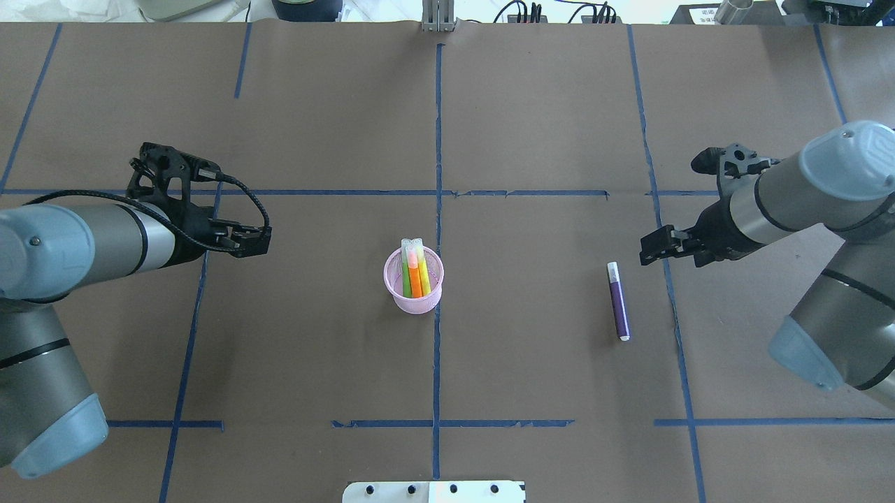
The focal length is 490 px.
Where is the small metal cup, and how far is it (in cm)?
(730, 12), 107.3 cm
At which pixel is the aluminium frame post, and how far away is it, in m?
(436, 15), 0.992 m
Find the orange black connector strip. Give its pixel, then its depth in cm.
(519, 18), 113.3 cm
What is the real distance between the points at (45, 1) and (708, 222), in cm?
148.0
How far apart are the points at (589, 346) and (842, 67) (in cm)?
82.6
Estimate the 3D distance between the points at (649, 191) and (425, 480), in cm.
63.2
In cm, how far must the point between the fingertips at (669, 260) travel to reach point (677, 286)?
11.6
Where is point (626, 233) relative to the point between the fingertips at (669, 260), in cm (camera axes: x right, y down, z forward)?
-1.9, -4.6, 12.8
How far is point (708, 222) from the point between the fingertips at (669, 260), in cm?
14.3
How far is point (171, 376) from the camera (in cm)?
77.8
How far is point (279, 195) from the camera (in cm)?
89.3
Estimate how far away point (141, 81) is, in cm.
98.0
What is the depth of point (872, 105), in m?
0.98
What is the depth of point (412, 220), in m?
0.88
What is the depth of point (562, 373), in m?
0.79
